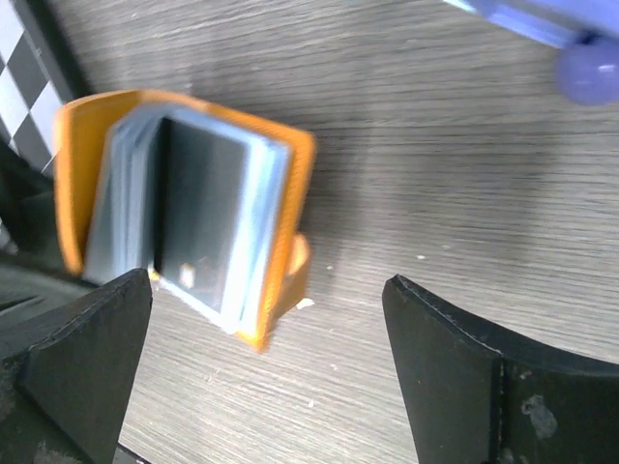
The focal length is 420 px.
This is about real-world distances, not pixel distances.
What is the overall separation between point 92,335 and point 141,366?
24.5cm

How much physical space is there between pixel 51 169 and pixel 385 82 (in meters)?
0.228

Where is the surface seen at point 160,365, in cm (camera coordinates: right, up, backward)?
(-11.1, -10.0, -30.1)

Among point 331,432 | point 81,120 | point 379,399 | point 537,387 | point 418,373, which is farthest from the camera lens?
point 331,432

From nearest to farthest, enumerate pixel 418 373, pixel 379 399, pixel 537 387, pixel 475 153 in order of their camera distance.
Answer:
pixel 537 387 → pixel 418 373 → pixel 475 153 → pixel 379 399

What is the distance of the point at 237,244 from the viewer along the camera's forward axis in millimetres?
167

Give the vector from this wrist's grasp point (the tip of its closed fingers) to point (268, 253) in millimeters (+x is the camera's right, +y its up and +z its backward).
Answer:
(-1, 9, -14)

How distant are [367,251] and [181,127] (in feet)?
0.322

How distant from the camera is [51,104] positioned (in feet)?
0.820

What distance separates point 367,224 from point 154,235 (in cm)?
9.4

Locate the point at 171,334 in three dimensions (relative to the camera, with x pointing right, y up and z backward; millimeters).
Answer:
(-97, -72, -284)

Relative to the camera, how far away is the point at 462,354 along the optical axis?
8.9 cm

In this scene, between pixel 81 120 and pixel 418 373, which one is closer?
pixel 418 373

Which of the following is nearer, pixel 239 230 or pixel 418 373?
pixel 418 373

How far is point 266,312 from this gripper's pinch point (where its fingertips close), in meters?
0.026

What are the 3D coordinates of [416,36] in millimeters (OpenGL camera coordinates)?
(40, 74, -161)

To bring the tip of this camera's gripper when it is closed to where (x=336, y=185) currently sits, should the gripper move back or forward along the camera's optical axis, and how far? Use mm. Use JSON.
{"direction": "forward", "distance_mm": 46}

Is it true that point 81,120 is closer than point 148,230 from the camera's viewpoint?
Yes

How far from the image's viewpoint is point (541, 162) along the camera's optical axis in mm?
154

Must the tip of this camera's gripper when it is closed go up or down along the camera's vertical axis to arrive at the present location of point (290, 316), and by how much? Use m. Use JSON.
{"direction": "down", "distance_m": 0.029}

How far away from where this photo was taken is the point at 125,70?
24.0 centimetres

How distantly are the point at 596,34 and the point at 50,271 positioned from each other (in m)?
0.191

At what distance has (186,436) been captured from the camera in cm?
30.9

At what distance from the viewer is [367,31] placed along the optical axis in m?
0.169

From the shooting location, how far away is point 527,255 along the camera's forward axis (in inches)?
6.44

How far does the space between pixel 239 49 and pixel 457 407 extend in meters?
0.178

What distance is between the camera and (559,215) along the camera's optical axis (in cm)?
15.5
